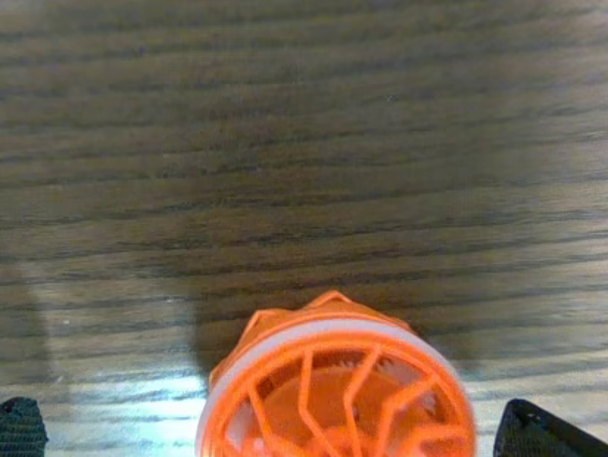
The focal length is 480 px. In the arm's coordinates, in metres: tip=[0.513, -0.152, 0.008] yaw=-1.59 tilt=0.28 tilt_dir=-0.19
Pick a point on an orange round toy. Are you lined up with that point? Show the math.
Orange round toy: pixel (337, 437)
Going straight down, the gripper lands at: (256, 425)
Gap right in the picture ≈ 0.014 m
Gap up in the picture ≈ 0.005 m (measured in the arm's xy plane; from this camera angle, the point appears below the landing spot)
Picture right, in the arm's axes = (cos(yaw), sin(yaw)) = (cos(-1.59), sin(-1.59)) = (-0.019, -1.000)
Picture up, in the arm's axes = (-sin(yaw), cos(yaw)) = (1.000, -0.019)
Move = gap right × picture right + gap up × picture up = 0.014 × (-0.019, -1.000) + 0.005 × (1.000, -0.019) = (0.005, -0.014) m
Target = tip + move = (0.513, -0.152) + (0.005, -0.014) = (0.518, -0.166) m
Distance to move = √(0.005² + (-0.014)²) = 0.015 m
Lined up (within 0.02 m)? 0.015 < 0.02, so yes
